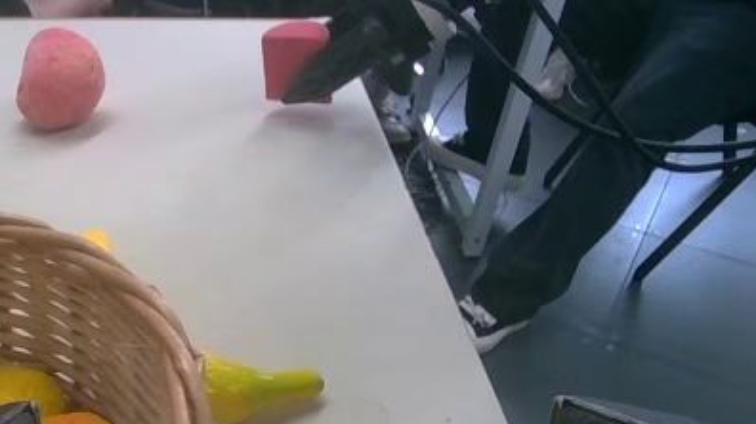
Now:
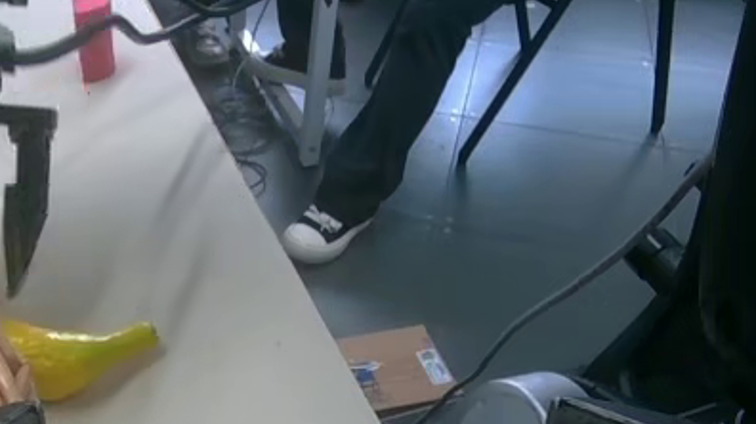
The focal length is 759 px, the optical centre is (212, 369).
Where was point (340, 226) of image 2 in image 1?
[494, 322]
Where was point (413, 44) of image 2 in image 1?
[607, 150]
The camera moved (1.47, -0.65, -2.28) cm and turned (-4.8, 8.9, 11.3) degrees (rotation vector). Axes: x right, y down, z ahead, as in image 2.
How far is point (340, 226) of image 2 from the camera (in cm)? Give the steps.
In image 1: (494, 322)
Lens distortion: small
Corrected for the turn = (494, 322) rotated by (4.8, -8.9, -11.3) degrees = (349, 220)
Shift in x = 349 − 340 = 9 px, too small to triangulate
Depth ≈ 136.9 cm
